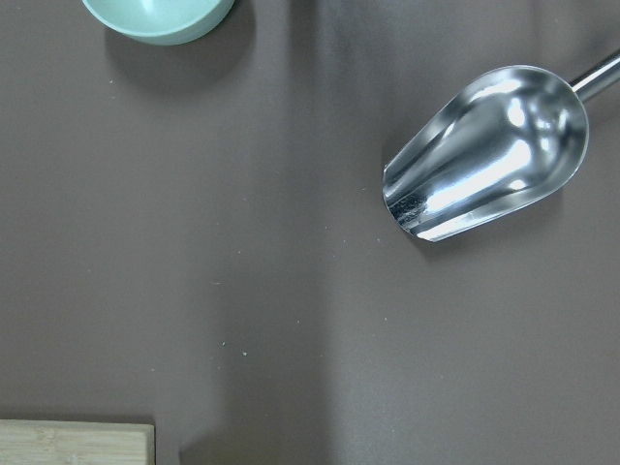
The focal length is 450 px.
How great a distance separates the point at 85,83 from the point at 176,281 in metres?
0.195

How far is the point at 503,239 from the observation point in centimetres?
35.5

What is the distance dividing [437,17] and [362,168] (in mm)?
139

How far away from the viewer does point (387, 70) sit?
372mm

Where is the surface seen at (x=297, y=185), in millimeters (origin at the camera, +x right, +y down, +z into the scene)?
(-11, -38, 374)

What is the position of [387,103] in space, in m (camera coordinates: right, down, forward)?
(0.063, -0.106, 0.371)

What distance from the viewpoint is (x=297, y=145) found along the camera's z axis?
376 mm

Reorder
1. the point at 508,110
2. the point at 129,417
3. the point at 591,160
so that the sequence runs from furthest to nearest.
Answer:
the point at 129,417, the point at 591,160, the point at 508,110

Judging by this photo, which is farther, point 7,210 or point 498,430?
point 7,210

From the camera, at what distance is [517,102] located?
0.327 meters

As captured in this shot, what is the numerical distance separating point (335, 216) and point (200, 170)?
122mm

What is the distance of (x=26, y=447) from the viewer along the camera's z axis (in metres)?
0.367

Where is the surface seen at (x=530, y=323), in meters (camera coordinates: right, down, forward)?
(0.171, 0.072, 0.350)

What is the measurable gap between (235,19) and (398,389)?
0.339 m

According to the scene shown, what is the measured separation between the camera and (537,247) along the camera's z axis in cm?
35.2

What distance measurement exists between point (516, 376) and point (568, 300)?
2.80 inches

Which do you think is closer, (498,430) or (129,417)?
(498,430)

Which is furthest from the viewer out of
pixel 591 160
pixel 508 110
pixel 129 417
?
pixel 129 417

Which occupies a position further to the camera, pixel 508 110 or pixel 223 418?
pixel 223 418

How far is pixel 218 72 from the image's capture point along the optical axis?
0.386m

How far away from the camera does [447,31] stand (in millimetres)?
369

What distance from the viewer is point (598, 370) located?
343 millimetres

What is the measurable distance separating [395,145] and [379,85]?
52mm
